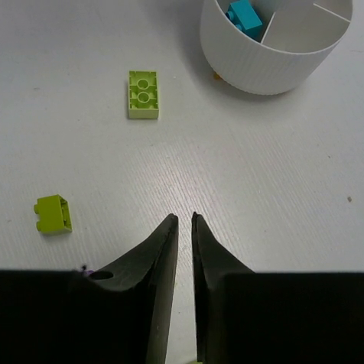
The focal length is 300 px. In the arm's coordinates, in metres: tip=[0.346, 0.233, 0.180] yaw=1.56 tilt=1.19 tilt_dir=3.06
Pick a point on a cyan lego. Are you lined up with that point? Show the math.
Cyan lego: at (245, 15)
Spot straight below the gripper: (162, 250)
Error right in the image ≈ 0.061 m
Error up in the image ≈ 0.209 m
Image right, in the arm's axes = (cos(yaw), sin(yaw)) = (cos(1.56), sin(1.56)) = (0.011, 1.000)
Image up, in the arm's axes = (-sin(yaw), cos(yaw)) = (-1.000, 0.011)
Move = error right × image right + error up × image up = 0.061 × (0.011, 1.000) + 0.209 × (-1.000, 0.011) = (-0.208, 0.063) m
Goal = tip + move = (0.346, 0.233) + (-0.208, 0.063) = (0.138, 0.296) m
Distance to move = √((-0.208)² + 0.063²) = 0.217 m
Lined up (within 0.02 m)? 0.217 ≥ 0.02, so no
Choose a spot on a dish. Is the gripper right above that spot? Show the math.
Dish: at (266, 64)
Spot straight below the gripper: (162, 250)
Error right in the image ≈ 0.087 m
Error up in the image ≈ 0.172 m
Image right, in the arm's axes = (cos(yaw), sin(yaw)) = (cos(1.56), sin(1.56)) = (0.011, 1.000)
Image up, in the arm's axes = (-sin(yaw), cos(yaw)) = (-1.000, 0.011)
Move = error right × image right + error up × image up = 0.087 × (0.011, 1.000) + 0.172 × (-1.000, 0.011) = (-0.171, 0.089) m
Goal = tip + move = (0.346, 0.233) + (-0.171, 0.089) = (0.175, 0.322) m
Distance to move = √((-0.171)² + 0.089²) = 0.193 m
Lined up (within 0.02 m)? 0.193 ≥ 0.02, so no
